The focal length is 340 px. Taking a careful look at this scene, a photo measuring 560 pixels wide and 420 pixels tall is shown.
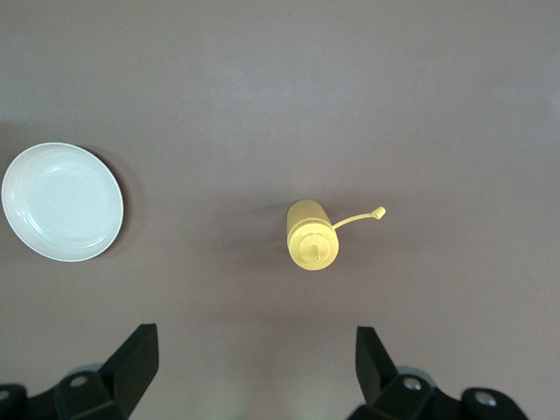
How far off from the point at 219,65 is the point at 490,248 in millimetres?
549

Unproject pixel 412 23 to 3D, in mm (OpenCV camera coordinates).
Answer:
(199, -288, 513)

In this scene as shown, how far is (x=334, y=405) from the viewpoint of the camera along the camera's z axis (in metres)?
0.65

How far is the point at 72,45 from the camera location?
52.6cm

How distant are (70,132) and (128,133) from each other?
0.10 m

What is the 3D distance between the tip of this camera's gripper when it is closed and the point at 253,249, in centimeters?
42.7

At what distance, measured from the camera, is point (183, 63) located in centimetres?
52.9

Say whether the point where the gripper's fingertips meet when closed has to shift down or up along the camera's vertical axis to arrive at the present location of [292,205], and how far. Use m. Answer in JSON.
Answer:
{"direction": "up", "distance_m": 0.070}

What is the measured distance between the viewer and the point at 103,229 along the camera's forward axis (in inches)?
22.69

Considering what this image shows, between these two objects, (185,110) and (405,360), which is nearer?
(185,110)

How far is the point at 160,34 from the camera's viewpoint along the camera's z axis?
1.710ft

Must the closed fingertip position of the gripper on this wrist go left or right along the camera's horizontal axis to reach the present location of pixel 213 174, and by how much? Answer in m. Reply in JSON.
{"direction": "left", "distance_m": 0.102}

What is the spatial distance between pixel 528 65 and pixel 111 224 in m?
0.72

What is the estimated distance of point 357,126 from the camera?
21.46 inches

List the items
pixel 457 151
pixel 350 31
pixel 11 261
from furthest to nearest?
pixel 11 261, pixel 457 151, pixel 350 31

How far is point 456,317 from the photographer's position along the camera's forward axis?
24.05 inches

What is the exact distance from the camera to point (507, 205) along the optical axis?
56.8cm

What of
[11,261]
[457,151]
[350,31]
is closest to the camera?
[350,31]

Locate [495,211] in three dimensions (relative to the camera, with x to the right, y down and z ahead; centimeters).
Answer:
(36.3, 0.0, 57.1)

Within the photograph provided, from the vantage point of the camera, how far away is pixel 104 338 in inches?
24.73

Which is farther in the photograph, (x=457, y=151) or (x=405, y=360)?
(x=405, y=360)

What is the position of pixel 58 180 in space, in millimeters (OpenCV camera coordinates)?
(-377, -52, 565)

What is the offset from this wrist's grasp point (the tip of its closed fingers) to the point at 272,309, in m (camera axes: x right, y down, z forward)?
(-0.007, 0.117, 0.449)

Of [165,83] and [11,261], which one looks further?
[11,261]

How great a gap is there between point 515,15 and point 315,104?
328mm

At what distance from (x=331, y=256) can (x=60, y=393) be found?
340 millimetres

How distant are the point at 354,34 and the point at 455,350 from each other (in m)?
0.58
